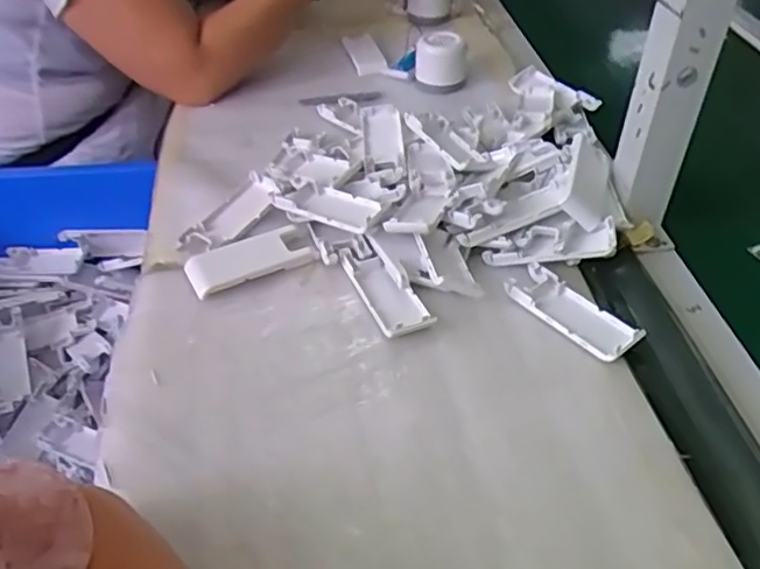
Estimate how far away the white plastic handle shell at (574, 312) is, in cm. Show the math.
Opposite edges: (511, 277), (626, 351)
Physical span ~ 10.5 cm
Apparent span = sqrt((626 - 511)**2 + (351 - 277)**2) = 137 px
Focal length ~ 670 px
Distance from the camera = focal length * physical span / apparent span = 670 * 10.5 / 137 = 51.4 cm
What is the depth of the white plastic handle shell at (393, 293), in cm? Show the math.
Opposite edges: (347, 248), (404, 335)
Physical span ~ 8.2 cm
Apparent span = sqrt((404 - 347)**2 + (335 - 248)**2) = 104 px
Distance from the camera = focal length * physical span / apparent span = 670 * 8.2 / 104 = 52.8 cm
